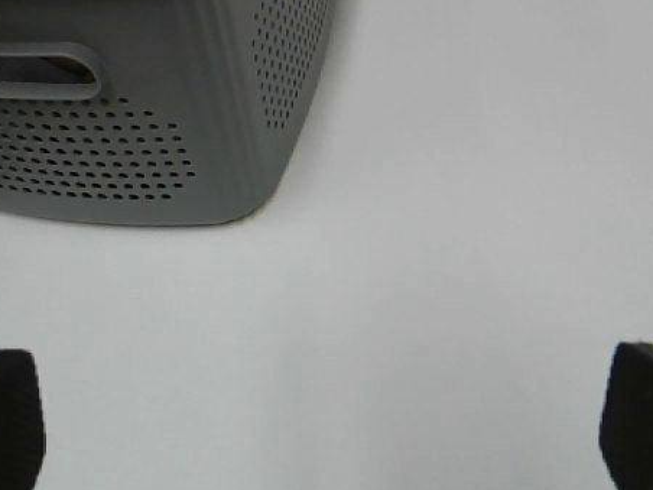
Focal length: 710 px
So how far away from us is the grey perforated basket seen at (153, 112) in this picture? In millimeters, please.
Around 380mm.
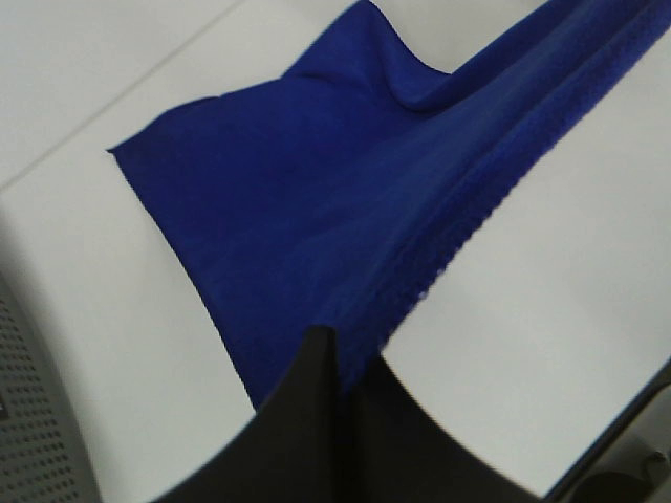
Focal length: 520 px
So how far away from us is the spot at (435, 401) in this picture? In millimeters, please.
Around 452mm.
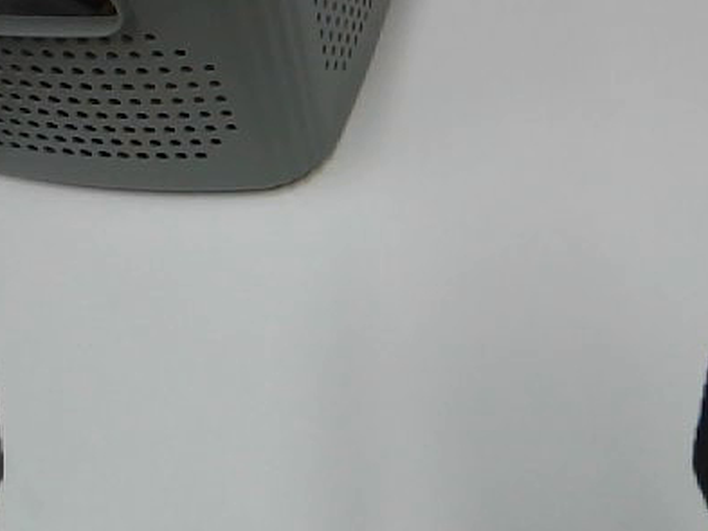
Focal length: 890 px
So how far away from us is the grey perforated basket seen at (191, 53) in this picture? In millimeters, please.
Around 379mm.
